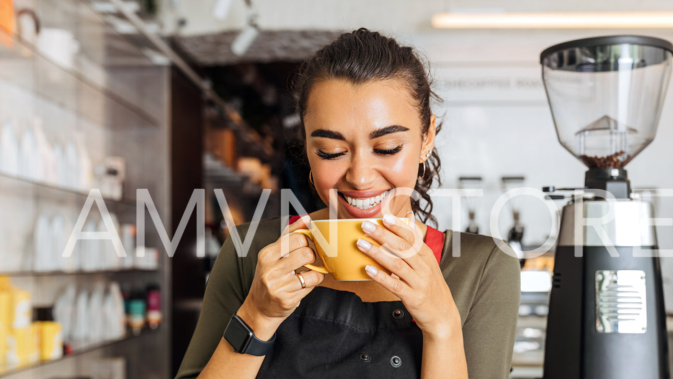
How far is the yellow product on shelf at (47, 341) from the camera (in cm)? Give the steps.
Edges: (47, 321), (47, 360)
Physical size: about 15.4 cm
Apparent size = 360 - 321 = 39 px
Focal length: about 610 px
Depth = focal length * physical size / apparent size = 610 * 15.4 / 39 = 240.9 cm
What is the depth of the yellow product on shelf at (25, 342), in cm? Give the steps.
Edges: (22, 327), (22, 366)
Physical size: about 13.9 cm
Apparent size = 366 - 327 = 39 px
Depth = focal length * physical size / apparent size = 610 * 13.9 / 39 = 217.4 cm
